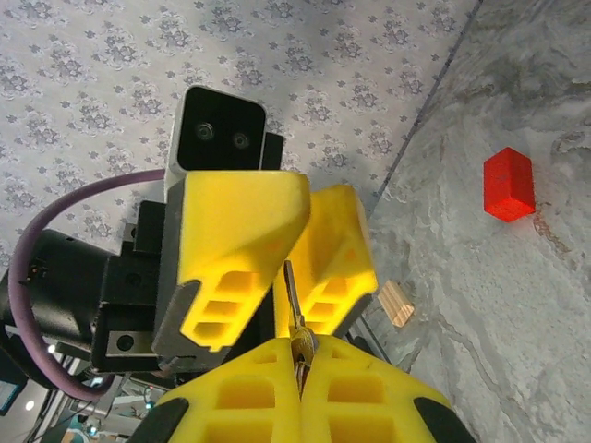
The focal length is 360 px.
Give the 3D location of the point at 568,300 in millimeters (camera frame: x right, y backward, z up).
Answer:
(194, -254, -56)

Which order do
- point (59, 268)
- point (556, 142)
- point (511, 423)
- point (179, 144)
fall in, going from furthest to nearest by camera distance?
1. point (556, 142)
2. point (511, 423)
3. point (59, 268)
4. point (179, 144)

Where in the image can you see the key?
(293, 295)

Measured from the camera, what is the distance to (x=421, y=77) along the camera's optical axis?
634 millimetres

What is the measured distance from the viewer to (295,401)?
63mm

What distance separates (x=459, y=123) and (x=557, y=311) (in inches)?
11.99

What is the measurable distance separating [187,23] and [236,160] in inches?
19.86

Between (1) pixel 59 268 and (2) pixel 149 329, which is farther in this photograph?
(1) pixel 59 268

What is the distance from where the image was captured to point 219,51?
0.584 meters

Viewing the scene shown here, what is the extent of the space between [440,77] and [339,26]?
0.650 ft

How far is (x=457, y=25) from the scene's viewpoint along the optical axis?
62.1cm

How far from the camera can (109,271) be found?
0.139 meters

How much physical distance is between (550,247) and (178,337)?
0.970 feet

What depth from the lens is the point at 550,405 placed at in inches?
9.34

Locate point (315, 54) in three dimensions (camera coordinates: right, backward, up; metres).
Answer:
(0.031, -0.603, 0.281)

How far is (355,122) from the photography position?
63.8 centimetres

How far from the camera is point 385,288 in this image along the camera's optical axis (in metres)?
0.461

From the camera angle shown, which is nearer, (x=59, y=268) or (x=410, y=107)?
(x=59, y=268)
